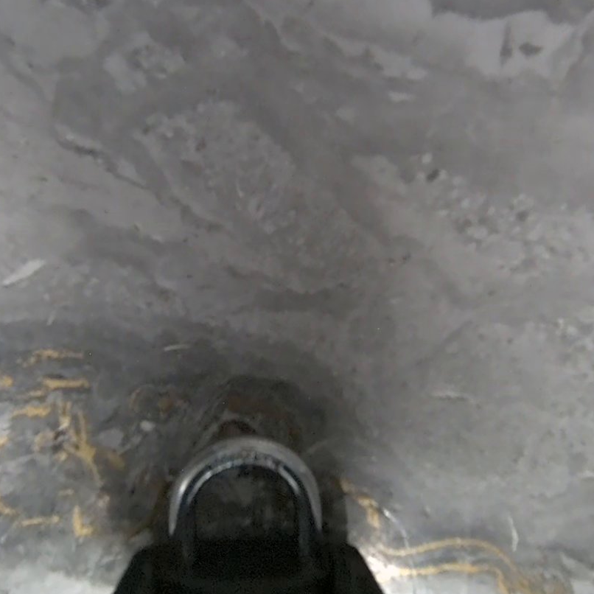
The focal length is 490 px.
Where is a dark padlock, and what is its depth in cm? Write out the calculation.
Location: (246, 593)
Edges: (161, 581), (330, 579)
Span in pixels = √((330 - 161)² + (581 - 579)²) = 169 px
Actual span ≈ 2.9 cm
Distance from the camera = focal length × actual span / span in pixels = 490 × 2.9 / 169 = 8.4 cm
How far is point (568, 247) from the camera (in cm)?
8.6
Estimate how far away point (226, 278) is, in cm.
8.6
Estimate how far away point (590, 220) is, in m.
0.085
